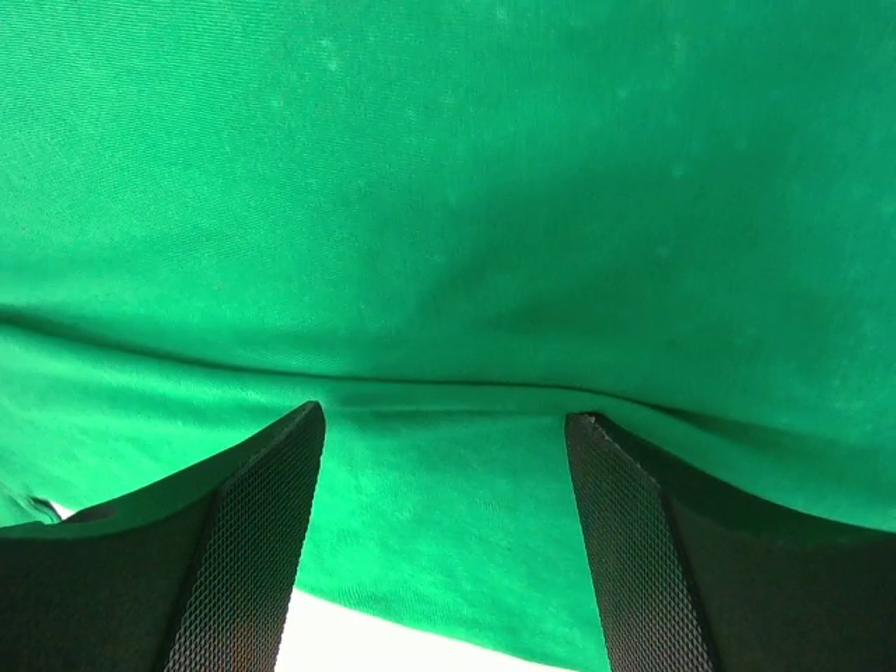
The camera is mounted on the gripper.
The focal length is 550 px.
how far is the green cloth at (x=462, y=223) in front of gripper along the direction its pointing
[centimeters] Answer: 2.7
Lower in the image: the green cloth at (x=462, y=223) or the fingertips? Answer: the fingertips
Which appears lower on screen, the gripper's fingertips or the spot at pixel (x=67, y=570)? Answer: the spot at pixel (x=67, y=570)
